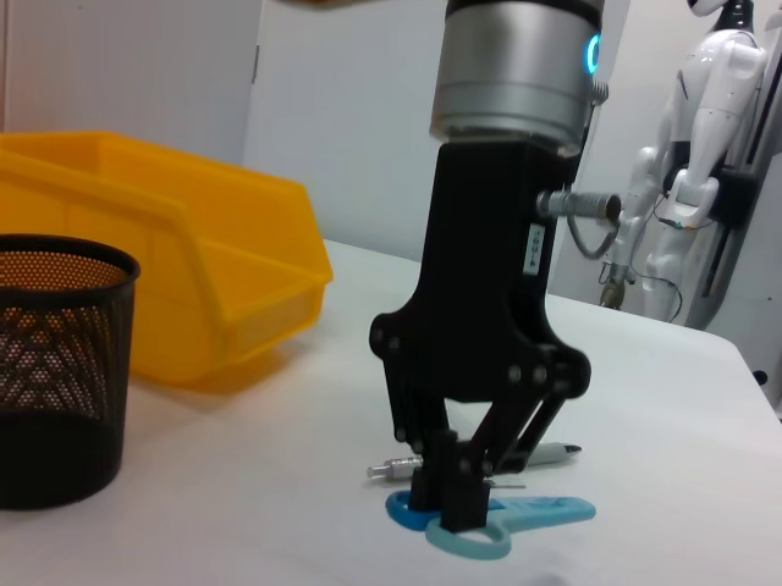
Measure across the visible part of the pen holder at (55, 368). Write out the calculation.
True span: about 12.8 cm
Edge pixels: (70, 238), (70, 503)
Apparent span = 503 - 238 = 265 px
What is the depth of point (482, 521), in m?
0.306
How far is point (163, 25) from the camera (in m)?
0.688
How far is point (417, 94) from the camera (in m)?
0.852
